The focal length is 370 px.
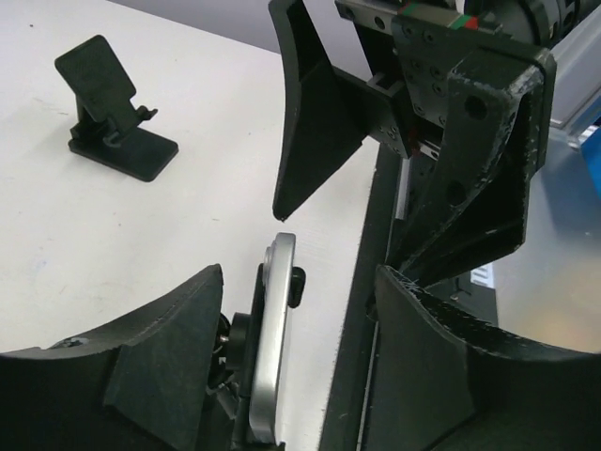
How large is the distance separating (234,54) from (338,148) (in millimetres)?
484

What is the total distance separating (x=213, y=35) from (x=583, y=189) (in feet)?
2.20

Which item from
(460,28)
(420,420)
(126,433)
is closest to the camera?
(126,433)

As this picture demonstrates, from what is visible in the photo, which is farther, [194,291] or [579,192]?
[579,192]

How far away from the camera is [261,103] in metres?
0.56

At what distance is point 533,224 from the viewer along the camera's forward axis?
516mm

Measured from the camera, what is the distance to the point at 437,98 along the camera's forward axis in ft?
0.49

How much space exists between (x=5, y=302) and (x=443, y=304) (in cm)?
38.5

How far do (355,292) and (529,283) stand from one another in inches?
9.01

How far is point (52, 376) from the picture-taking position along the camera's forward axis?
0.05 m

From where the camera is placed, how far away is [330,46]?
2.201 ft

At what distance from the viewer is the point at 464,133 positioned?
122 mm

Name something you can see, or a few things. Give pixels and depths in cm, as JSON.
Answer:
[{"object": "silver mount plate", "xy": [273, 320], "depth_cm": 14.8}]

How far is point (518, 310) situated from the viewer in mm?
426

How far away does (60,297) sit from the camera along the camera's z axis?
34.0 centimetres

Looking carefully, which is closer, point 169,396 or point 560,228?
point 169,396

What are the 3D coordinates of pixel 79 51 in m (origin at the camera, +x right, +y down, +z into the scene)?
(-0.221, -0.178, 0.360)

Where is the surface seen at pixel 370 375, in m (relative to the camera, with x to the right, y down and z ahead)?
(0.065, 0.138, 0.354)
